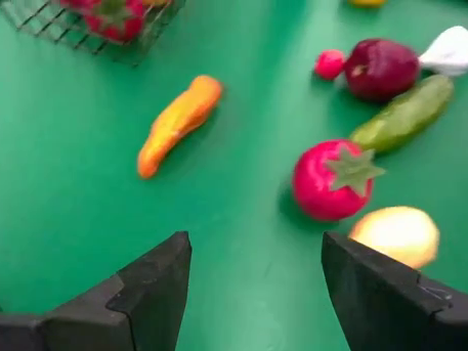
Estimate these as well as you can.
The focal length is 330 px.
Does the red tomato-like fruit @ (334, 173) surpass 10 cm in width? -> no
How far is the orange carrot @ (184, 116) to the wider basket @ (38, 16) (centimetres)? Leave out the unit. -> 25.7
I need the width of the orange carrot @ (184, 116). Give it in centimetres. Leave out the unit. -> 3.0
